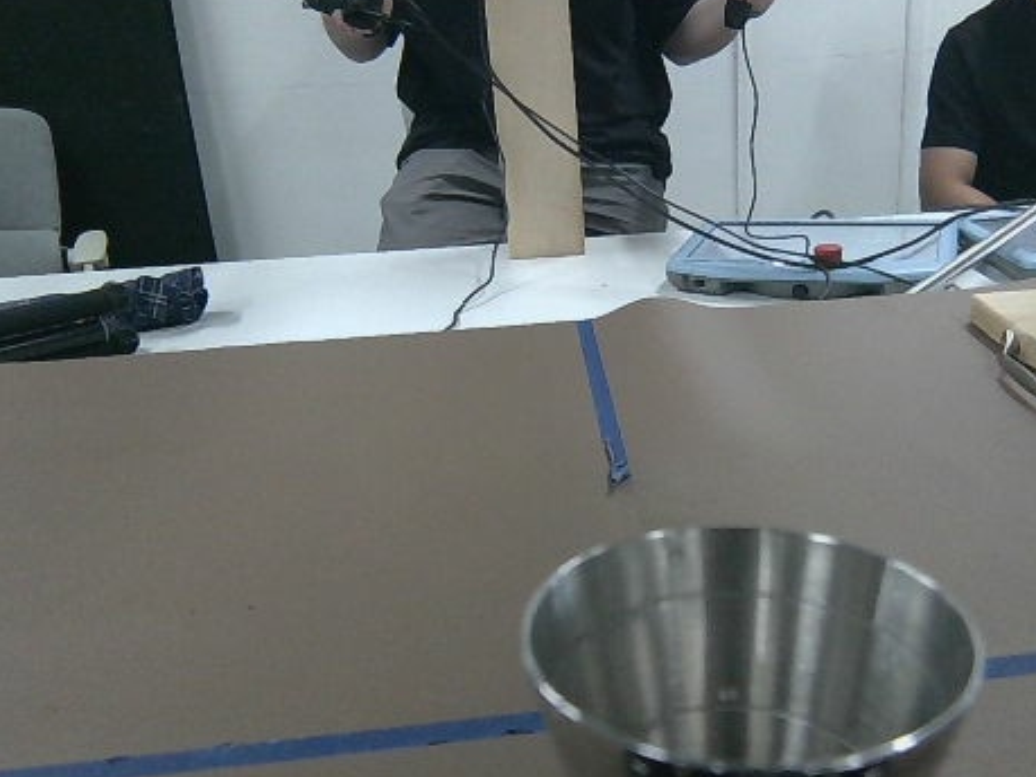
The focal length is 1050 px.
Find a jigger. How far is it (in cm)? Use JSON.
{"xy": [759, 694], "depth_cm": 19.2}
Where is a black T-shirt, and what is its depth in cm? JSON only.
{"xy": [1030, 95], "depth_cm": 177.3}
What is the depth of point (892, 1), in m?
2.488
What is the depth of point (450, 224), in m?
1.452
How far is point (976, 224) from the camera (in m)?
1.205
